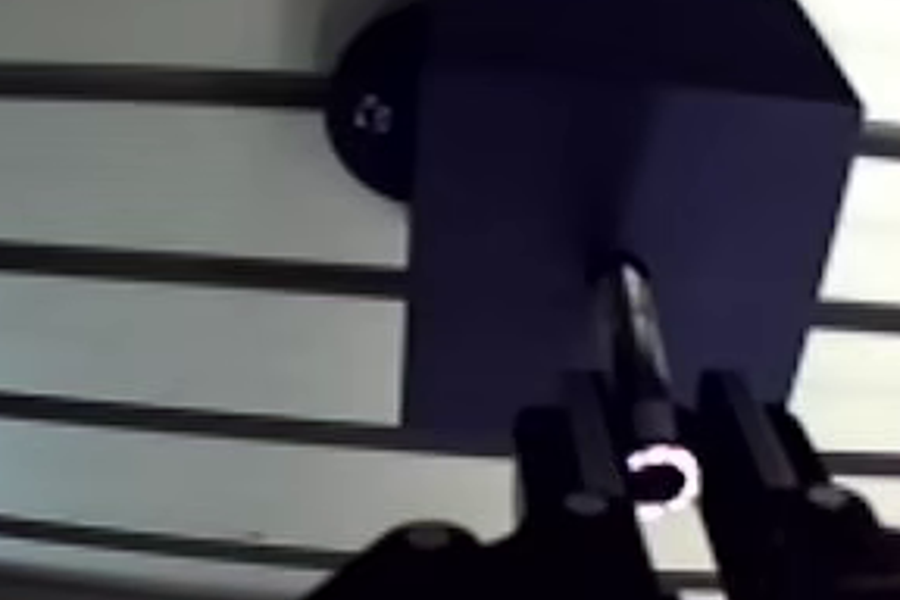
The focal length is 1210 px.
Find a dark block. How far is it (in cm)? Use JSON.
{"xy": [642, 114], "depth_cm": 19.2}
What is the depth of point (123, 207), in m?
0.286
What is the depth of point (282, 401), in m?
0.319
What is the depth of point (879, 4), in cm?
24.9
